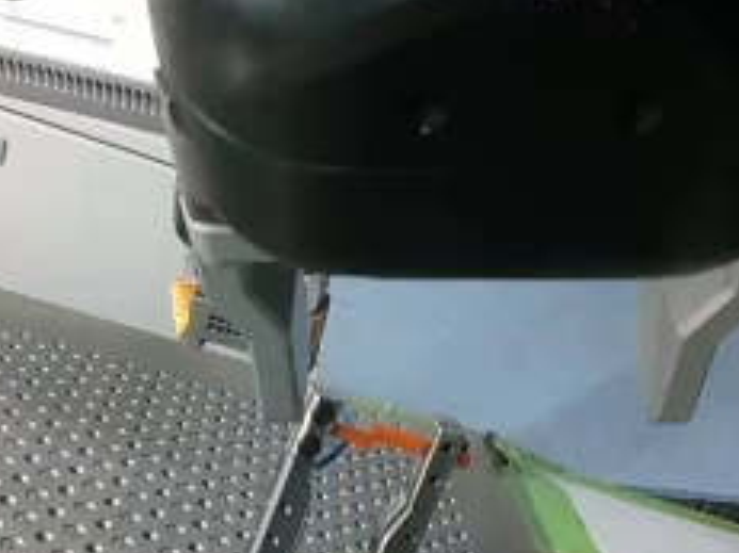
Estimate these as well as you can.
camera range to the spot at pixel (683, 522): 66 centimeters
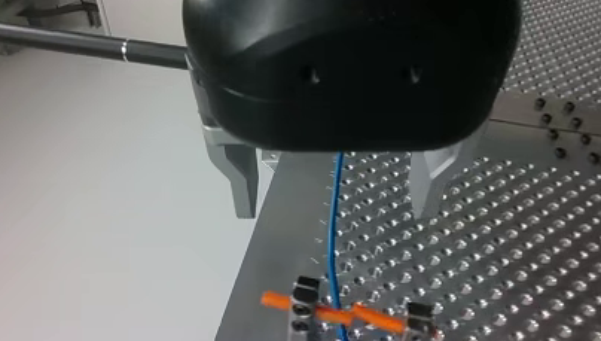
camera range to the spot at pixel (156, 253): 120 centimeters
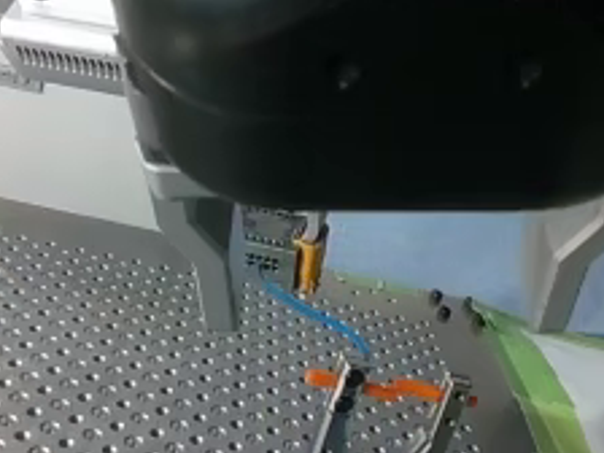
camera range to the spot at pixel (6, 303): 49 centimeters
